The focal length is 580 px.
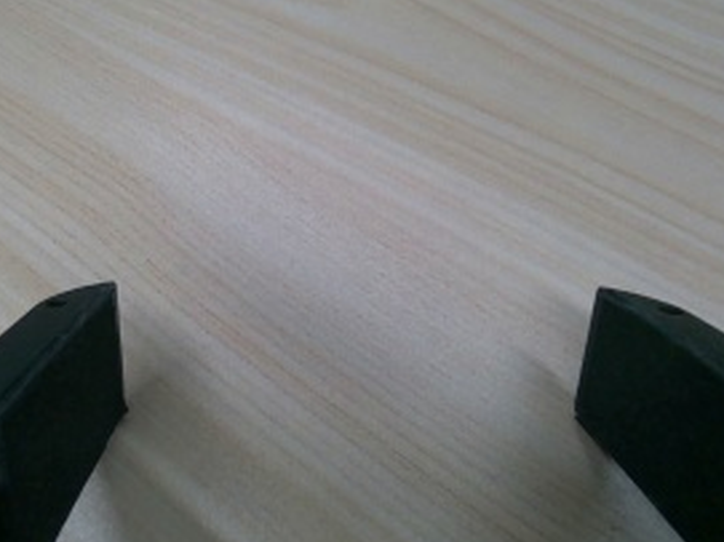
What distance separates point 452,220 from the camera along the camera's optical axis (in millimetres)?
125

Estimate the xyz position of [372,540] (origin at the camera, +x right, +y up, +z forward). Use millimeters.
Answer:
(1, -42, 91)

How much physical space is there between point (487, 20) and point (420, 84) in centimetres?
3.1

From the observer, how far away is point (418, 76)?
14.5 centimetres

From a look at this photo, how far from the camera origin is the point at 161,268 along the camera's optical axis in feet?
0.368

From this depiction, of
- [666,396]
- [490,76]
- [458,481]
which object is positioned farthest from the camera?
[490,76]

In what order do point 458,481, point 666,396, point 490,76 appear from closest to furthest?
1. point 666,396
2. point 458,481
3. point 490,76

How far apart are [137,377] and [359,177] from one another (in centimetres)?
6.2

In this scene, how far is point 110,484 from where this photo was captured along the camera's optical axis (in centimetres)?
9.2

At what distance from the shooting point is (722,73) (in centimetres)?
15.4

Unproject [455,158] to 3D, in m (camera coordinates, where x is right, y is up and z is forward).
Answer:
(0.020, 0.025, 0.133)

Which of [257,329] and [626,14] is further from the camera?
[626,14]

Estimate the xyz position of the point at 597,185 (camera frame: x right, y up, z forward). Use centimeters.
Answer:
(5.1, 1.9, 13.3)

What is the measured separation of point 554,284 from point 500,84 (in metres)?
0.056

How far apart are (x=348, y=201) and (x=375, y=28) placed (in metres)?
0.056

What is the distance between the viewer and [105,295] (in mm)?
78

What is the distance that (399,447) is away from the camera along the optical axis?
99 mm

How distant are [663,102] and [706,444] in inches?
4.06

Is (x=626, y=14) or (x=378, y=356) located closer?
(x=378, y=356)

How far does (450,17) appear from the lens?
157 mm

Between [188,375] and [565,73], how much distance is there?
0.116 m

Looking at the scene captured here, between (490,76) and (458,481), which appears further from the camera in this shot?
(490,76)

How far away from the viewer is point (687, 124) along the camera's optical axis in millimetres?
145
